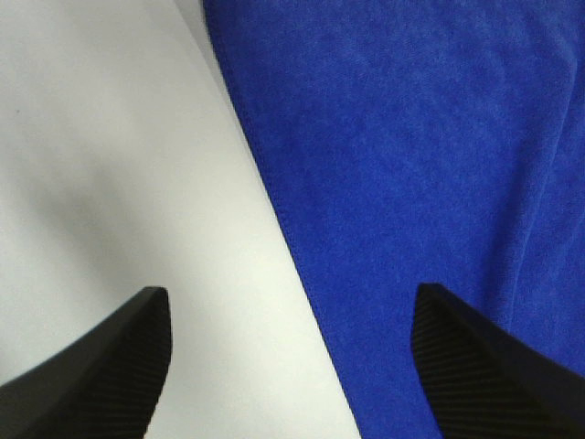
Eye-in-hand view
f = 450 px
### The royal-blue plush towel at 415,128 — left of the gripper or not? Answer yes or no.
no

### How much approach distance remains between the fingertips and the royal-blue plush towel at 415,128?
~16.1 cm

